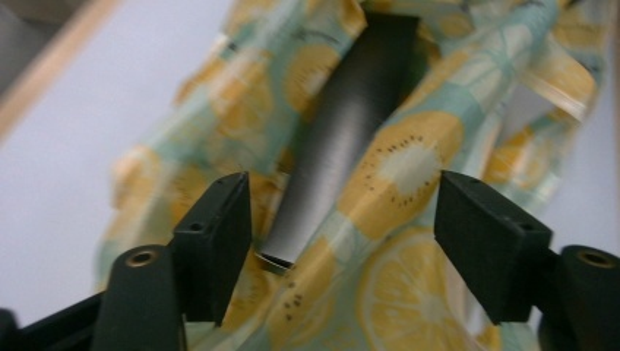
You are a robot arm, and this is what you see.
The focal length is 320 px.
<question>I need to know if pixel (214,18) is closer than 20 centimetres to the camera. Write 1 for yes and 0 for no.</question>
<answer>0</answer>
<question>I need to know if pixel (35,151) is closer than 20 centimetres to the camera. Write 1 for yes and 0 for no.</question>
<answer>0</answer>
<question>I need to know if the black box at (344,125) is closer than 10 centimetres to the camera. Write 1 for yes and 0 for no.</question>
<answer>0</answer>
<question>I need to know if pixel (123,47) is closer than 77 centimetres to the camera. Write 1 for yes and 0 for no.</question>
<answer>1</answer>
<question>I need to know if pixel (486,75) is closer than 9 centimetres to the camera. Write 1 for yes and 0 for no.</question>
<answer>0</answer>
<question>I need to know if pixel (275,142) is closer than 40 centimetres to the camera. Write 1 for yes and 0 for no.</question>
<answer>1</answer>
